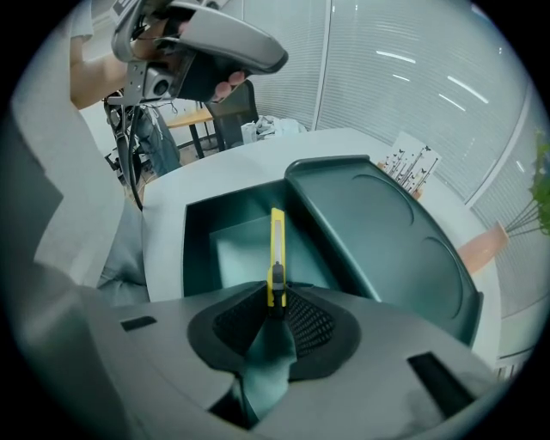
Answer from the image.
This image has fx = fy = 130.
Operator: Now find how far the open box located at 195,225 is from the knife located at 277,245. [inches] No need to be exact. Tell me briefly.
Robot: Straight-line distance, the knife located at 277,245 to the open box located at 195,225: 4 inches.
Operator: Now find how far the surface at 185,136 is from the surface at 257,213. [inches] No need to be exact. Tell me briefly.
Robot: Straight-line distance, the surface at 257,213 to the surface at 185,136: 143 inches.
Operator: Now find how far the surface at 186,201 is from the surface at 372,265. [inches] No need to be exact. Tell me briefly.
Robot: Straight-line distance, the surface at 372,265 to the surface at 186,201: 11 inches.
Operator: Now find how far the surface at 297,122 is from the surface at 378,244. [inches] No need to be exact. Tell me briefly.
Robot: Straight-line distance, the surface at 378,244 to the surface at 297,122: 44 inches.
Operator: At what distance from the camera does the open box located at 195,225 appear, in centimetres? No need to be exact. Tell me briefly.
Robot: Along the camera's viewing axis, the open box located at 195,225 is 13 centimetres out.
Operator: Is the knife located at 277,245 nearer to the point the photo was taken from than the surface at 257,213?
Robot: yes
